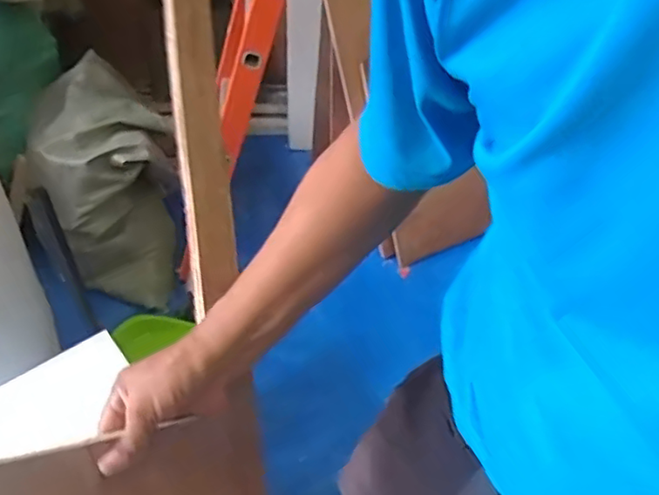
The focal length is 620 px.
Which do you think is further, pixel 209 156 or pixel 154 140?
pixel 154 140

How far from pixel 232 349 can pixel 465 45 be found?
0.34 metres

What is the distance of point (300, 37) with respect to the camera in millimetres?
1844

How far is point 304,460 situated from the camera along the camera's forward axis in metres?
1.35

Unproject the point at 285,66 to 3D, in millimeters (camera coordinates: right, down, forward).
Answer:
(-138, -569, 1935)

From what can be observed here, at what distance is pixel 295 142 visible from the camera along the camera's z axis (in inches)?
80.36

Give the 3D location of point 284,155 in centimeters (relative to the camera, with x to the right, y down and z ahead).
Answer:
(-14.6, -30.1, 201.8)

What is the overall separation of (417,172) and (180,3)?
1.310ft

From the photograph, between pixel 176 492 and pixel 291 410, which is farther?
pixel 291 410

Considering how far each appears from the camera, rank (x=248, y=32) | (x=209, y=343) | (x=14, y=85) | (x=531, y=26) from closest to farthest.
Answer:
1. (x=531, y=26)
2. (x=209, y=343)
3. (x=248, y=32)
4. (x=14, y=85)

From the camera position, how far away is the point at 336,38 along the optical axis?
1.49 meters

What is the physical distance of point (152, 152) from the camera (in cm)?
153.9

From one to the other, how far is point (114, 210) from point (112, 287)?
20.0cm

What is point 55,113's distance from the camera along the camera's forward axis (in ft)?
5.29

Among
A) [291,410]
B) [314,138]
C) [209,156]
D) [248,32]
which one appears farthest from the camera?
[314,138]

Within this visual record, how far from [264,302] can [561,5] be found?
0.35 metres

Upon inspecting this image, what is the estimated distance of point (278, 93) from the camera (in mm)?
2097

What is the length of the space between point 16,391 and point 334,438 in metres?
0.66

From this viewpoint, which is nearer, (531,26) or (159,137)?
(531,26)

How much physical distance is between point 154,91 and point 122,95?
639 millimetres

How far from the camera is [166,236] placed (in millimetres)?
1696

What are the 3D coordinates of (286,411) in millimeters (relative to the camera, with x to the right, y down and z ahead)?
(-95, 364, 1378)

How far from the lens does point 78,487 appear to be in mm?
491
